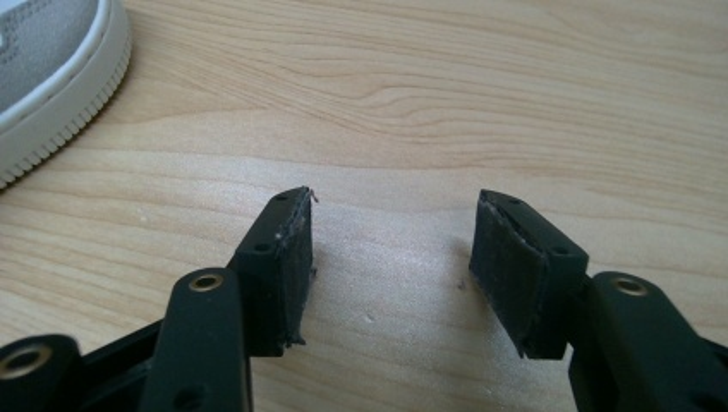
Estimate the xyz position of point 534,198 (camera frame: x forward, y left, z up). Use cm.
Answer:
(12.0, -5.5, 0.2)

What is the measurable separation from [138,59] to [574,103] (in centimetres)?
17.3

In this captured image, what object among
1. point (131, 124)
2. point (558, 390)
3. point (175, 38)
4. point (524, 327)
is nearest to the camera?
point (524, 327)

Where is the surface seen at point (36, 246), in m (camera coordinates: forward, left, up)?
(0.109, 0.096, -0.012)

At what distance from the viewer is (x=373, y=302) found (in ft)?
0.336

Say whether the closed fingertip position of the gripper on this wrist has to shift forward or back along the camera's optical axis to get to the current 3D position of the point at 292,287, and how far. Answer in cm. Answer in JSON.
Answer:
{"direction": "back", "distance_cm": 3.9}

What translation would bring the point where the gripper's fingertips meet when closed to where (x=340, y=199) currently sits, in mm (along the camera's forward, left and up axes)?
(6, 16, 8)

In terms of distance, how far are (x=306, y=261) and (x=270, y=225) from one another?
0.054ft

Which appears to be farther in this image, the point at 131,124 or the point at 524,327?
the point at 131,124

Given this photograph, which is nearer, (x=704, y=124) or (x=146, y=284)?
(x=146, y=284)

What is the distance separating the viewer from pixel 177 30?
0.159 meters

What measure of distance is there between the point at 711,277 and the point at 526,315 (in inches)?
3.12

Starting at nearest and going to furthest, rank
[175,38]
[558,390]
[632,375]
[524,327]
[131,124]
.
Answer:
[632,375]
[524,327]
[558,390]
[131,124]
[175,38]

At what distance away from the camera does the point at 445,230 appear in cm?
11.4

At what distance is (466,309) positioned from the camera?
102 mm

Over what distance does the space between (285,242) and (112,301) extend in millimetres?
65

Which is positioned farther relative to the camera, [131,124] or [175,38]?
[175,38]

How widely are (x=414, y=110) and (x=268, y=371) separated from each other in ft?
0.323

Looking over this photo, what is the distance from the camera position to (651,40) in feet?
0.528

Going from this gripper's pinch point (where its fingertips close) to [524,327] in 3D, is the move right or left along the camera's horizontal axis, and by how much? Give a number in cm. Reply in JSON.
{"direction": "right", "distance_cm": 2.2}

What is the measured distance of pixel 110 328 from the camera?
0.320 feet

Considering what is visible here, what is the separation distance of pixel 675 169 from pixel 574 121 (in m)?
0.036

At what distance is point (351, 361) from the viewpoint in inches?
3.74

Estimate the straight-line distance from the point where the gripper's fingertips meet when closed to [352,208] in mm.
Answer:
14

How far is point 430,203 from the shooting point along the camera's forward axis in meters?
0.118

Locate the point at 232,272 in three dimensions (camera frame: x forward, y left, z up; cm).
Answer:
(6.6, 2.3, -1.2)

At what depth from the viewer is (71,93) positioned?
0.122m
